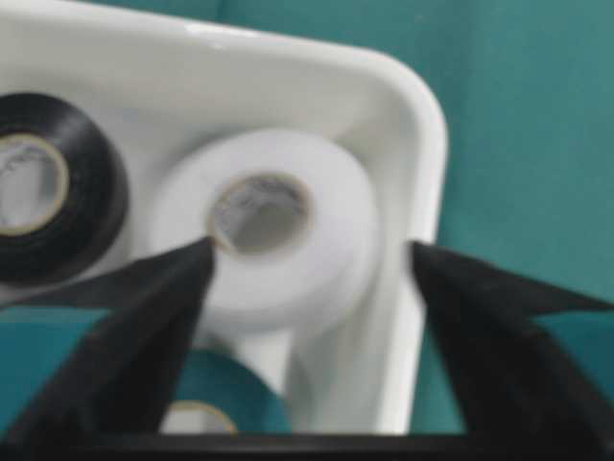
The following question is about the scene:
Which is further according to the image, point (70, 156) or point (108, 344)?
point (70, 156)

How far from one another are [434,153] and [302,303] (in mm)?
70

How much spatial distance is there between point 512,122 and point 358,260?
8.8 cm

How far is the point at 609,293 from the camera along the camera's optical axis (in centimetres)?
23.4

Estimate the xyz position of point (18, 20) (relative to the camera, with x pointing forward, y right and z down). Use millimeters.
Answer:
(211, -97, -72)

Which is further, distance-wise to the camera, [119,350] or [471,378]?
[471,378]

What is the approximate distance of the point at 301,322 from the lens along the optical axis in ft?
0.727

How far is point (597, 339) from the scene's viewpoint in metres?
0.091

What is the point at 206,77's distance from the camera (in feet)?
0.726

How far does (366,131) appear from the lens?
0.232 meters

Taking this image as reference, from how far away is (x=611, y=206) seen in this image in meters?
0.240

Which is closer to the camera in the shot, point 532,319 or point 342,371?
point 532,319

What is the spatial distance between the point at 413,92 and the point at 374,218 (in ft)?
0.157

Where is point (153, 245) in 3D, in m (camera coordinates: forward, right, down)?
(0.213, -0.050, 0.007)

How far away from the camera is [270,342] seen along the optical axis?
0.225 m

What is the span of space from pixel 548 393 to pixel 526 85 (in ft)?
0.619

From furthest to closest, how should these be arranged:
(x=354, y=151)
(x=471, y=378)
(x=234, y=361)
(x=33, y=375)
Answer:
(x=354, y=151) > (x=234, y=361) > (x=471, y=378) > (x=33, y=375)

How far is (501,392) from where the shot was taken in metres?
0.127

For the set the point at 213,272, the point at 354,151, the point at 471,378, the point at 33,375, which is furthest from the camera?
the point at 354,151

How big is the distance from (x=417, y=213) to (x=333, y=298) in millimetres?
48

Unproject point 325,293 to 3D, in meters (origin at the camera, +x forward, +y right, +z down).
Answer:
(0.223, 0.011, 0.025)

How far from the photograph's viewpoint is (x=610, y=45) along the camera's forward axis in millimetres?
252
